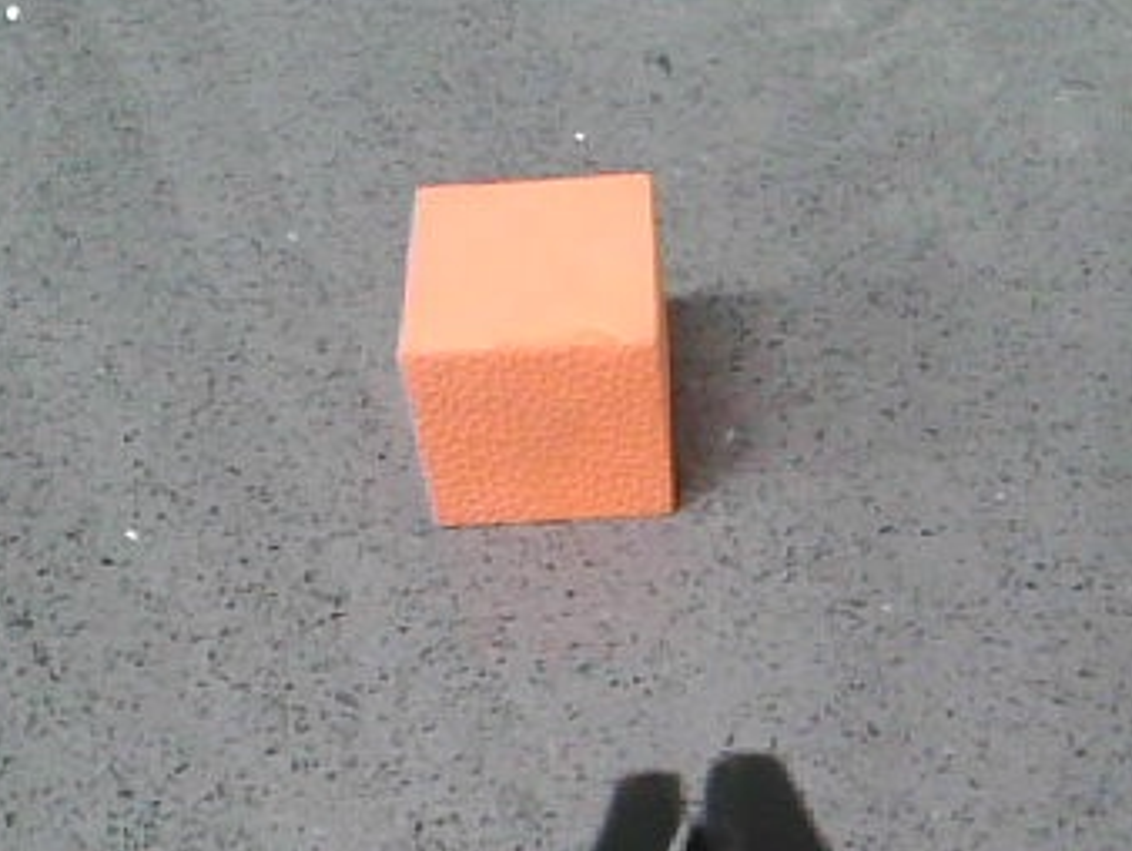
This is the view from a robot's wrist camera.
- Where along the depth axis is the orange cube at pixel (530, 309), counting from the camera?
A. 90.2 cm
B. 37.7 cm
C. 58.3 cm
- B. 37.7 cm
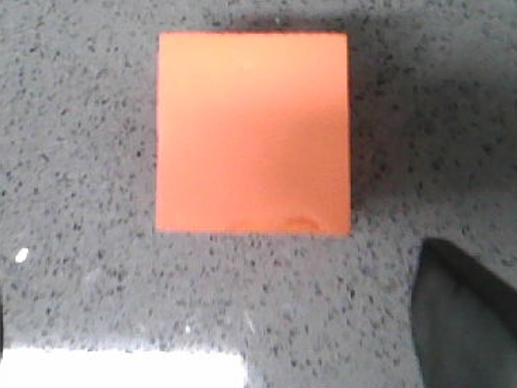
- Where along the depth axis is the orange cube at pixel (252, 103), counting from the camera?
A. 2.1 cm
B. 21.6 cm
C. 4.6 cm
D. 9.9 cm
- B. 21.6 cm
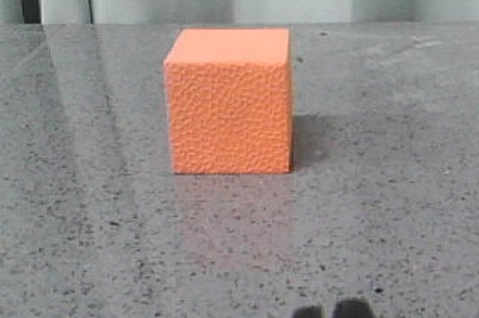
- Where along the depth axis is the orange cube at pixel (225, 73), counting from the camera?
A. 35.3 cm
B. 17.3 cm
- A. 35.3 cm
